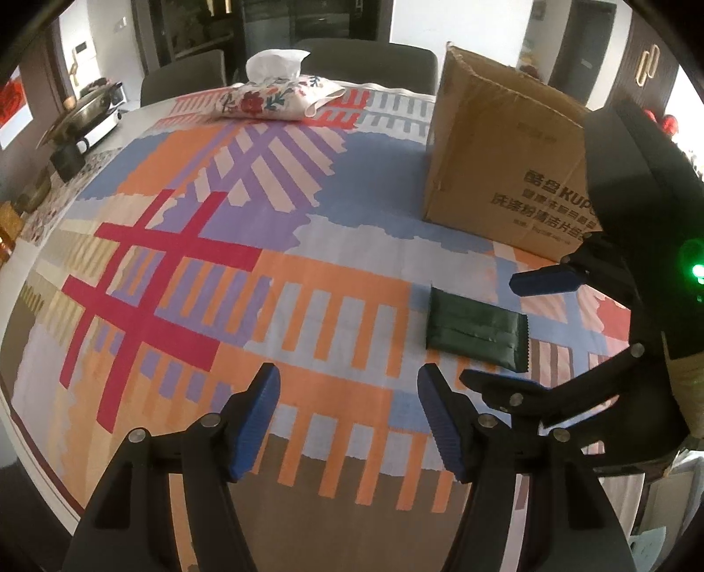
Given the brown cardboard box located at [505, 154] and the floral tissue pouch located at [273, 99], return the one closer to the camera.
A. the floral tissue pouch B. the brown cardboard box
B. the brown cardboard box
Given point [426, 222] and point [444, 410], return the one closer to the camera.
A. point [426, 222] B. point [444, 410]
B. point [444, 410]
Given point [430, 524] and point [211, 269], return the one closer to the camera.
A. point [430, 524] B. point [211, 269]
A. point [430, 524]
